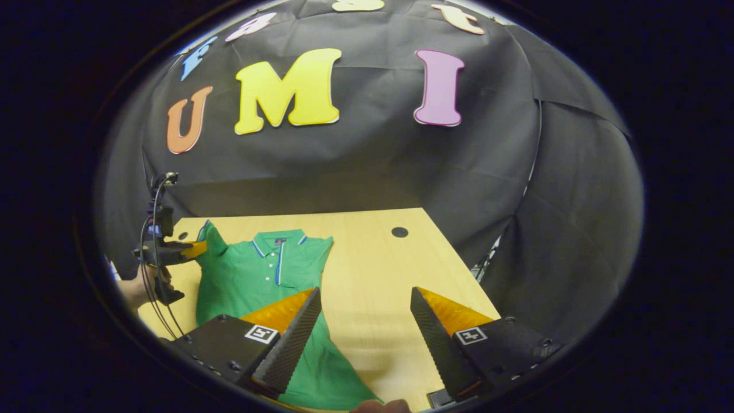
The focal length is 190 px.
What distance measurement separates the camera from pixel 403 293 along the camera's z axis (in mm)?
365

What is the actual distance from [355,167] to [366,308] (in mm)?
438

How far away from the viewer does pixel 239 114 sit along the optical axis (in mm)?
392

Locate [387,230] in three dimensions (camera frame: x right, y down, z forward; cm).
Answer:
(6.3, 6.9, 58.7)

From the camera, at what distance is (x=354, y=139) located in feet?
1.591

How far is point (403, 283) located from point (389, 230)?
0.230 meters

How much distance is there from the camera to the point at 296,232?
21.54 inches

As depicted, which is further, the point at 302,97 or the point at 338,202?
the point at 338,202

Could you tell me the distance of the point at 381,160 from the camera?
0.540 meters

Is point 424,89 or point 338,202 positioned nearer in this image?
point 424,89

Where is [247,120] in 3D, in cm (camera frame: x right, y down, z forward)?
(-37.5, -32.2, 40.9)

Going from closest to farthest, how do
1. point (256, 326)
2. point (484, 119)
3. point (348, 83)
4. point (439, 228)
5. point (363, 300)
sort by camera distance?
point (256, 326), point (363, 300), point (348, 83), point (484, 119), point (439, 228)

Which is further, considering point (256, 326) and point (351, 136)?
point (351, 136)

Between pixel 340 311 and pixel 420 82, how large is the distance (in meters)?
0.683

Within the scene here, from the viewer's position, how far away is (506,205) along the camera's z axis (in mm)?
558

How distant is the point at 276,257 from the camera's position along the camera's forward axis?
1.454 ft

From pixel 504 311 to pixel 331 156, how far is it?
39.43 inches

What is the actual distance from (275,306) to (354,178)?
51.2cm

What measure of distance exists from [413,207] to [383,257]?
1.028ft

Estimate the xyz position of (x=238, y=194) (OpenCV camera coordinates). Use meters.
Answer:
(-0.466, -0.068, 0.540)

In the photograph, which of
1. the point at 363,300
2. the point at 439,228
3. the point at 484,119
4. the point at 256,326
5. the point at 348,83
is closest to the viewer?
the point at 256,326

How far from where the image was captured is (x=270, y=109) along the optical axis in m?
0.406

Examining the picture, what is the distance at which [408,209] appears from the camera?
707 mm
